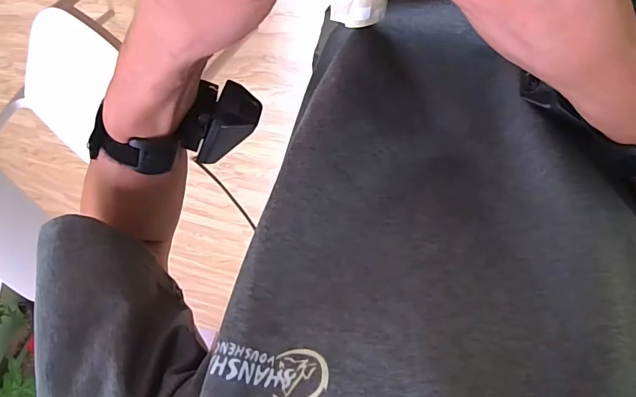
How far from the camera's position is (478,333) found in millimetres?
173

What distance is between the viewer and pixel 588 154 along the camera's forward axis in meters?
0.21

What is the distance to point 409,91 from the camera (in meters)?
0.28

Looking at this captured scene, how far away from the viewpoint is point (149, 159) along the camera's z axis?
0.860 ft

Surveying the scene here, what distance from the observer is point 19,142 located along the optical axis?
2.26 meters

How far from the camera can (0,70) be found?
1.74m

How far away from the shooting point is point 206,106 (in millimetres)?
271

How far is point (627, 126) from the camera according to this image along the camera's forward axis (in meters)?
0.16

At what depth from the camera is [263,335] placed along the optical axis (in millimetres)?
190
